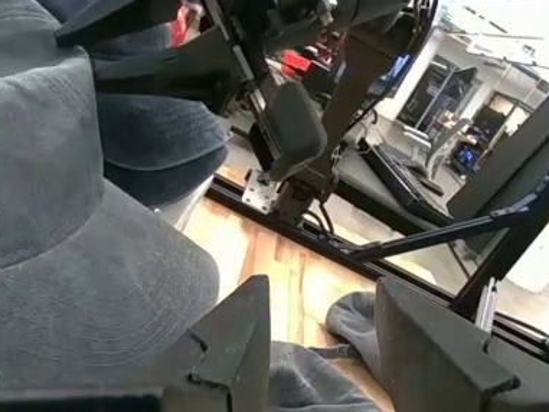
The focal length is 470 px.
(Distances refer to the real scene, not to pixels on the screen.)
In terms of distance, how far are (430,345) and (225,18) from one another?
0.21m

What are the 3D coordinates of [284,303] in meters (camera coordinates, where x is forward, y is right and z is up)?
(0.596, 0.013, -0.125)

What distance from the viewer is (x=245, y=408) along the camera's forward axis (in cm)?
7.4

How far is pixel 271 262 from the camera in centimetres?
67.1

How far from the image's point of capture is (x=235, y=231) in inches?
27.81

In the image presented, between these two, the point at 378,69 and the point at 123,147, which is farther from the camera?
the point at 378,69

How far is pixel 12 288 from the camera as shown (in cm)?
17.1

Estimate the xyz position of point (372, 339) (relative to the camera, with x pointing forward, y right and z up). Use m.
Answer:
(0.565, 0.120, -0.163)

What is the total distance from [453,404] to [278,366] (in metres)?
0.39

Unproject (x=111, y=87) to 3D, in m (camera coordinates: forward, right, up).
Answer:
(0.243, -0.084, 0.061)

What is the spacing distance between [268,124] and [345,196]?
78.9cm

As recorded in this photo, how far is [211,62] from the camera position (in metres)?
0.24

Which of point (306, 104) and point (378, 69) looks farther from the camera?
point (378, 69)

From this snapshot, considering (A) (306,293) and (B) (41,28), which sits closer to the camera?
(B) (41,28)

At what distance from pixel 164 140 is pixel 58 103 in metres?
0.13

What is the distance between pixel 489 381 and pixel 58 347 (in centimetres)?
16.1

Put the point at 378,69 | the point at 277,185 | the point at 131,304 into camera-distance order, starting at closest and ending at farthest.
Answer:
the point at 131,304 → the point at 378,69 → the point at 277,185

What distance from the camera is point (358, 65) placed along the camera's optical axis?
2.008 feet

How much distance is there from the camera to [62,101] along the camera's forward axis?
19.8 cm

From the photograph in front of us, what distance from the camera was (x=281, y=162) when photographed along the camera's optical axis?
0.24 meters

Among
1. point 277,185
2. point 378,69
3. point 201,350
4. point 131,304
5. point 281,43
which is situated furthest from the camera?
point 277,185

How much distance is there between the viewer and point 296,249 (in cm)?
74.5

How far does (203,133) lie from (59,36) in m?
0.13
